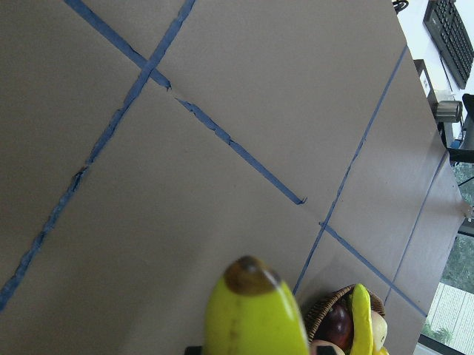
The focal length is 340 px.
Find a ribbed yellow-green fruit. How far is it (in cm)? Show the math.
Position in the image: (252, 312)
Opposite edges: (207, 305), (296, 305)
Apparent size = 296 - 207 = 89 px
Real size: about 3.7 cm
Depth = focal length * real size / apparent size = 340 * 3.7 / 89 = 14.1 cm
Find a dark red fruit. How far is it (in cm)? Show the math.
Position in the image: (336, 328)
Opposite edges: (323, 319), (353, 331)
Apparent size = sqrt((353 - 323)^2 + (331 - 319)^2) = 32 px
Real size: about 5.7 cm
Depth = focal length * real size / apparent size = 340 * 5.7 / 32 = 60.6 cm
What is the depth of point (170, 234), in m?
0.373
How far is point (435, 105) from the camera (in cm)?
92.3
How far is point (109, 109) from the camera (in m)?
0.304
